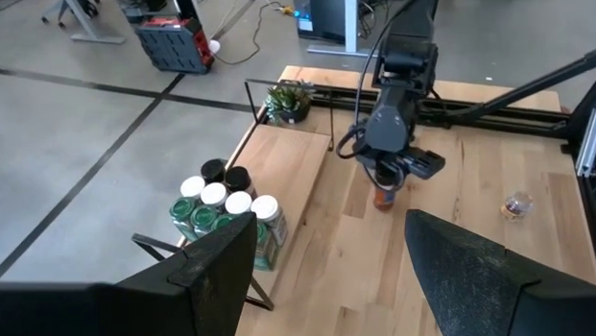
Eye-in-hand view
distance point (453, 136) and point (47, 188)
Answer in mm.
2265 mm

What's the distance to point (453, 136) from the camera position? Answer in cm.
76.1 cm

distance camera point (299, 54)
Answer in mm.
2593 mm

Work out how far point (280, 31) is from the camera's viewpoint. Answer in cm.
289.4 cm

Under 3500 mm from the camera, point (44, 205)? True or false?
True

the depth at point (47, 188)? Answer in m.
1.915 m

